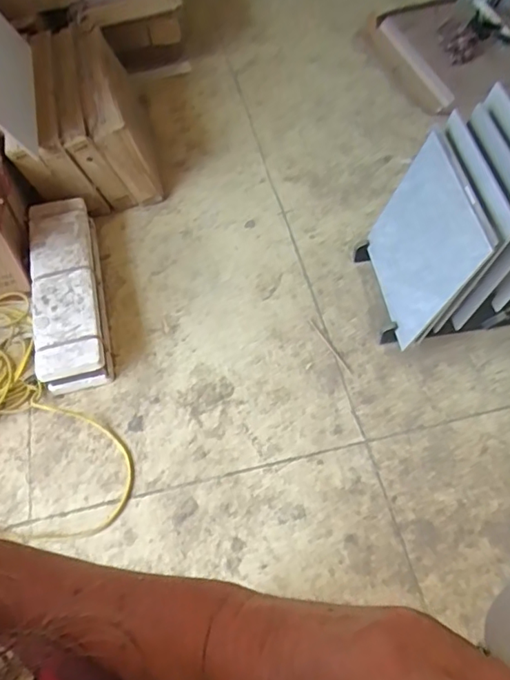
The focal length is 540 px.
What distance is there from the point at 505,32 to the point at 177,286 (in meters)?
1.531

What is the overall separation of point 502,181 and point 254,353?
734mm

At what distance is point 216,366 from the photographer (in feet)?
4.871

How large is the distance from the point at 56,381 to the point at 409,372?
3.124 feet

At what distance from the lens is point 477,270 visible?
1154mm

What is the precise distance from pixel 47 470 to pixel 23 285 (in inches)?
23.22

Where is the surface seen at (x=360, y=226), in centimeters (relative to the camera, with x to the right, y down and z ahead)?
(32.7, -35.0, 165.9)

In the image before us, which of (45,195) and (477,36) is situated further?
(477,36)

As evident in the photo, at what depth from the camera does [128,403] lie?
1.464 metres

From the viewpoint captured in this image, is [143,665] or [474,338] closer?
[143,665]

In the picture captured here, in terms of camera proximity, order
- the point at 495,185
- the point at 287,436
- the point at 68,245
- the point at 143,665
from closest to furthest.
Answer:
the point at 143,665, the point at 495,185, the point at 287,436, the point at 68,245

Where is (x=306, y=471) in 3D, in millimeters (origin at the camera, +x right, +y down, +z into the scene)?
(127, 326, 1332)

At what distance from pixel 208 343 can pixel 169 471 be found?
373 millimetres

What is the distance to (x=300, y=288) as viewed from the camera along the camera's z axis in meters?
1.575

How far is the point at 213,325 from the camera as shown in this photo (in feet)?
5.065

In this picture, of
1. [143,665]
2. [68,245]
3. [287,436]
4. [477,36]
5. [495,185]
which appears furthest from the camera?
[477,36]

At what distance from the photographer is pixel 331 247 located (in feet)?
5.359

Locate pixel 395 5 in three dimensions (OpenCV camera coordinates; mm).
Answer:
(509, -1207, 1942)

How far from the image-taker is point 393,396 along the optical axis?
55.30 inches

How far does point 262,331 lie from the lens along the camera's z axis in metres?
1.518

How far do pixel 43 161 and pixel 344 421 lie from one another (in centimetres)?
113.3

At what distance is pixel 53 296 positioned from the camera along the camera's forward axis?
4.956ft
